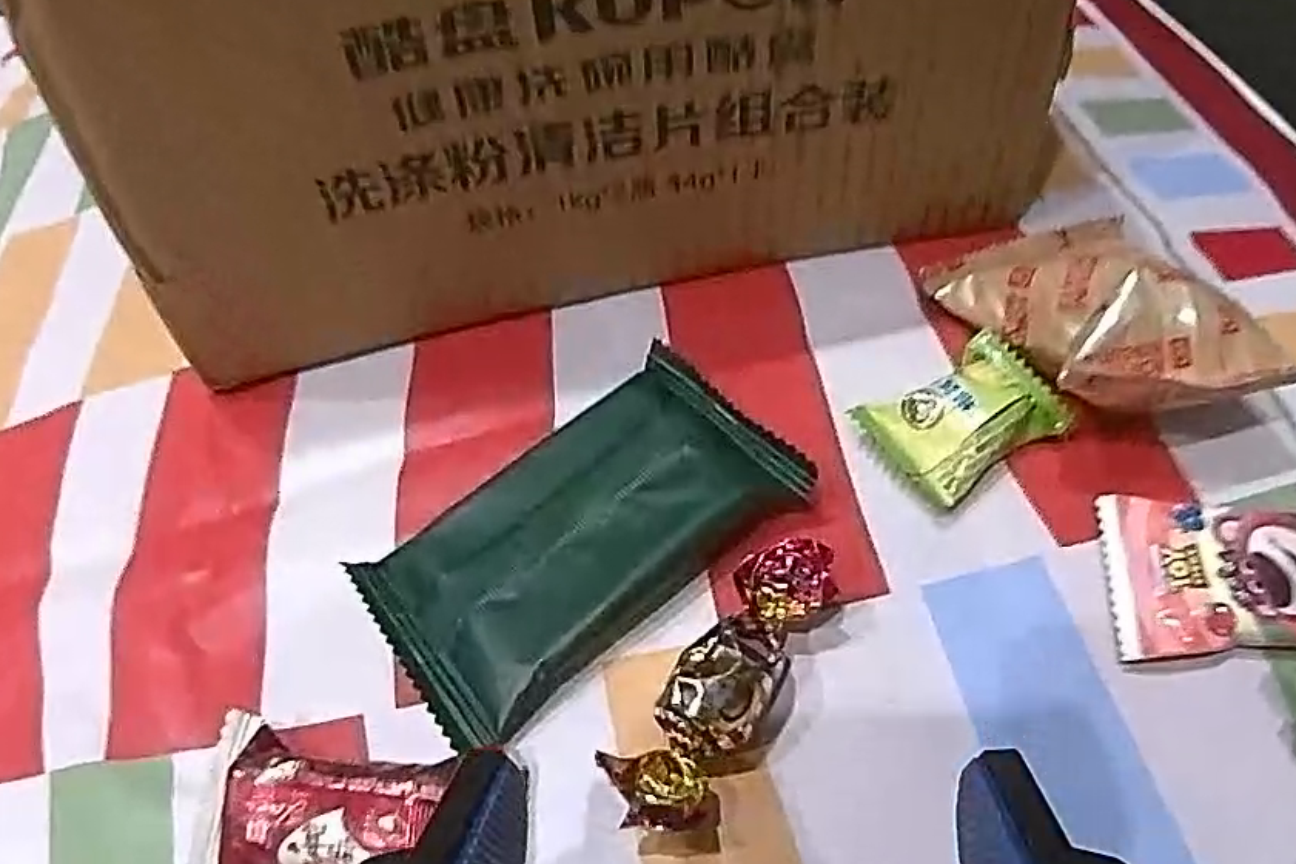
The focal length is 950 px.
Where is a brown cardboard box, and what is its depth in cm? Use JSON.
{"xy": [430, 5], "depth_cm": 15.3}
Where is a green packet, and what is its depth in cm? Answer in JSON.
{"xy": [560, 555], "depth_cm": 18.6}
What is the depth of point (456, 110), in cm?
17.5
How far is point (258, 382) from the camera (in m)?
0.226
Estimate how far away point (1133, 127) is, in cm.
28.4
